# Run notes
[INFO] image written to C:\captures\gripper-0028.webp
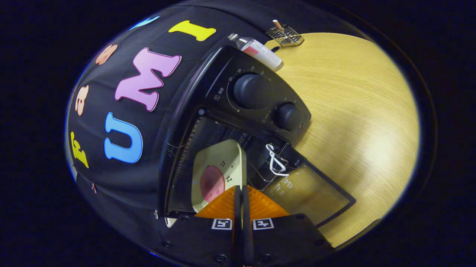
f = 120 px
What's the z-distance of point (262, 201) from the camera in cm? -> about 10.1 cm
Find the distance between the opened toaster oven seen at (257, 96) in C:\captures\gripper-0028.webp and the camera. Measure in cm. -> about 10.3 cm
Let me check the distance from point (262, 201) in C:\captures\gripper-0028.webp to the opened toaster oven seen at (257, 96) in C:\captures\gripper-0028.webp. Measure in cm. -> about 11.4 cm
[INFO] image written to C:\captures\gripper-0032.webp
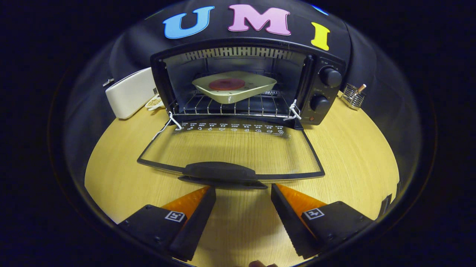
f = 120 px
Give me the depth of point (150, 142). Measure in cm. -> about 19.9 cm
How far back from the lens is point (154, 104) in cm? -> about 30.5 cm
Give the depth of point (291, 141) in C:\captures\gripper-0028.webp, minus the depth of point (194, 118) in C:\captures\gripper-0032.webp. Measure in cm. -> -5.9 cm
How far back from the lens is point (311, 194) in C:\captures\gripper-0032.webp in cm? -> about 14.5 cm
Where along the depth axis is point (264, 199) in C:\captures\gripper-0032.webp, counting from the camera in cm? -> about 14.8 cm
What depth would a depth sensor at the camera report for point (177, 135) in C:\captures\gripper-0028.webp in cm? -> about 10.1 cm
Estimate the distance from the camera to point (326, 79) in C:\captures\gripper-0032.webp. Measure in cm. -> about 13.4 cm
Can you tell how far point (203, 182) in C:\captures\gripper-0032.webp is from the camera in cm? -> about 15.2 cm
